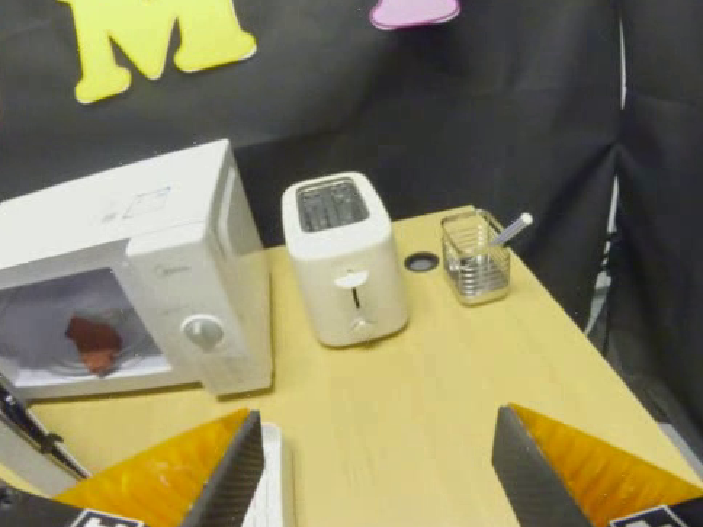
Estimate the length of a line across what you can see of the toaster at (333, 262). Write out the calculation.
Actual span ≈ 11.9 cm
Opposite edges: (295, 272), (395, 247)
Span in pixels = √((395 − 295)² + (272 − 247)²) = 103 px
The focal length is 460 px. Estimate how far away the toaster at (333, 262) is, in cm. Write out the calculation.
Depth = focal length × actual span / span in pixels = 460 × 11.9 / 103 = 53.1 cm
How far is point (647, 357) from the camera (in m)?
1.01
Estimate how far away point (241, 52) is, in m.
0.76
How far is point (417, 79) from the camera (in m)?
0.81
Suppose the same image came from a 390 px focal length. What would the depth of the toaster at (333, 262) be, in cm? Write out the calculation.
Depth = focal length × actual span / span in pixels = 390 × 11.9 / 103 = 45.1 cm
